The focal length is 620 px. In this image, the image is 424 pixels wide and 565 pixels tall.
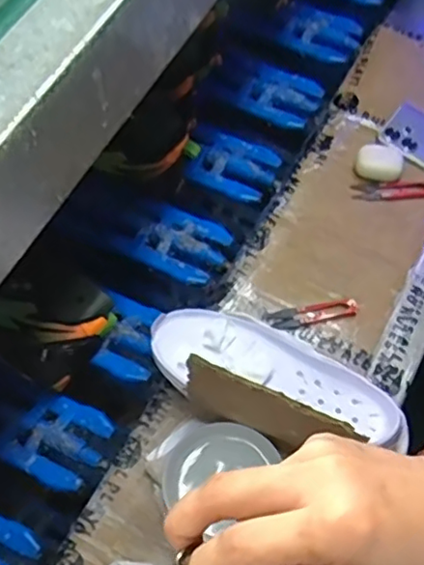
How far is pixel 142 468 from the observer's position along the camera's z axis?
1.964ft

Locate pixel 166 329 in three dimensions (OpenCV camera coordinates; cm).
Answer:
(-4.3, 4.7, 59.7)

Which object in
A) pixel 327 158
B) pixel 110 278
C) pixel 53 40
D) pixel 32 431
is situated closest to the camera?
pixel 53 40

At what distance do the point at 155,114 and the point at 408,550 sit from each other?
0.570 m

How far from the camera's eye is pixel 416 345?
0.674 m

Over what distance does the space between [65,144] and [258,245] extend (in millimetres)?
385

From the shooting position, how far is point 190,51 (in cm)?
79.1

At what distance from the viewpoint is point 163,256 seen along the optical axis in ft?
2.551

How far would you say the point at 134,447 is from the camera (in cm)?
61.5

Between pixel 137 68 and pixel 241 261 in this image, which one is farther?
pixel 241 261

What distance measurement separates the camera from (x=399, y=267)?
73.1 centimetres

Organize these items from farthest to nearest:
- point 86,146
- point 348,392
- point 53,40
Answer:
1. point 348,392
2. point 86,146
3. point 53,40

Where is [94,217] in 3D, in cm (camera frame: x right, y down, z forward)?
(-14.5, -7.6, 80.3)

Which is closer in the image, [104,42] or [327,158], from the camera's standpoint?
[104,42]

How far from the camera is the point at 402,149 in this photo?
80.7cm

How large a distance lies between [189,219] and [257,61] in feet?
0.907

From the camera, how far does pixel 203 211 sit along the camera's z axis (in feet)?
3.421

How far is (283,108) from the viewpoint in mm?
899

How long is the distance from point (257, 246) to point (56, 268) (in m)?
0.227

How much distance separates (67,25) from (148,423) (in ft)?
1.270

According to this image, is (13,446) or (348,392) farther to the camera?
(13,446)

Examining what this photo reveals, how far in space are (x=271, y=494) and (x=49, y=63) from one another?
0.249 m

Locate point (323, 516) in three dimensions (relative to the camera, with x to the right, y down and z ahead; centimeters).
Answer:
(4.2, 8.9, 22.3)
